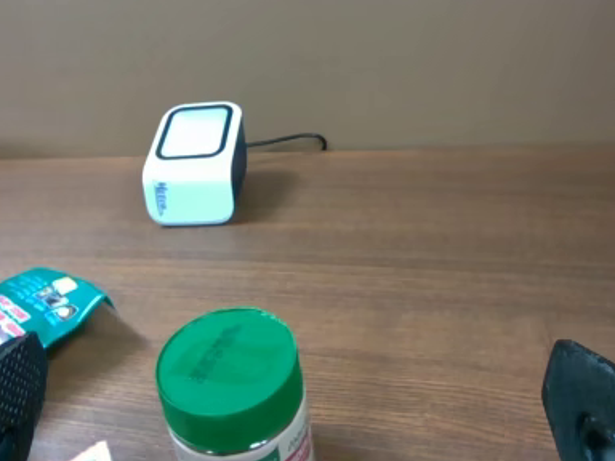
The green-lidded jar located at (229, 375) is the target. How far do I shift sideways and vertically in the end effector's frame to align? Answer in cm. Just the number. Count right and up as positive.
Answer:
-2.9, -10.3
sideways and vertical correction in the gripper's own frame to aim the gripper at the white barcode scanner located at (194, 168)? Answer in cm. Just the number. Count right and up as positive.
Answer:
-9.8, -13.2
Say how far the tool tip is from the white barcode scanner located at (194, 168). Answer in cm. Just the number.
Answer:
41.5
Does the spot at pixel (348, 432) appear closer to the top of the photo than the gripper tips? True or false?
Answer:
False
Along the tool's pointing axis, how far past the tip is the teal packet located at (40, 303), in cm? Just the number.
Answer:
22.4
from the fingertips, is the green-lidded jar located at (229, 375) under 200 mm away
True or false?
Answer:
True
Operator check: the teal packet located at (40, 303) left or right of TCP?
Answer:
left
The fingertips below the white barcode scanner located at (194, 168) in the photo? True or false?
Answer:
True
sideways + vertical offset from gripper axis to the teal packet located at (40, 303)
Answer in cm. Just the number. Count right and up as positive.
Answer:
-18.3, -16.7
